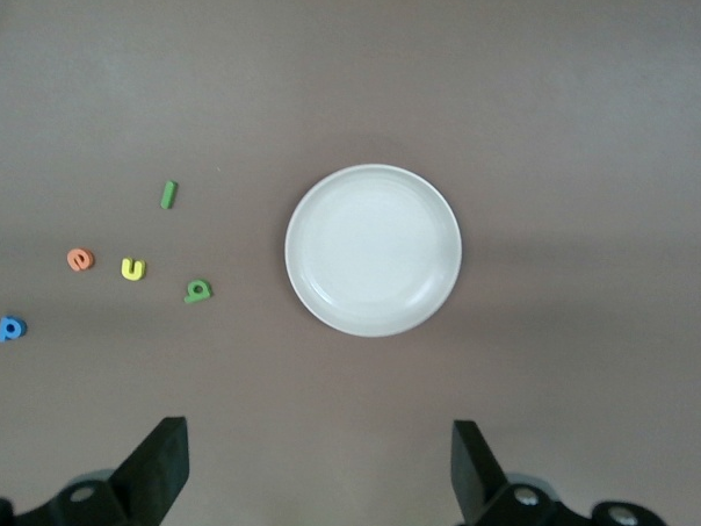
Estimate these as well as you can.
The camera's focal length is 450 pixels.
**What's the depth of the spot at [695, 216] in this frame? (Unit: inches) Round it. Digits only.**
21

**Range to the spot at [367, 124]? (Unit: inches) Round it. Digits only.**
20

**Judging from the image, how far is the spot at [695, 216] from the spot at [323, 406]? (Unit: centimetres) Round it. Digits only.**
51

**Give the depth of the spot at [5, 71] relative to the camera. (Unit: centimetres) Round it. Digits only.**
48

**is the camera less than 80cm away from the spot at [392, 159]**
Yes

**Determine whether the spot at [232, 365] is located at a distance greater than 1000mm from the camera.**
No

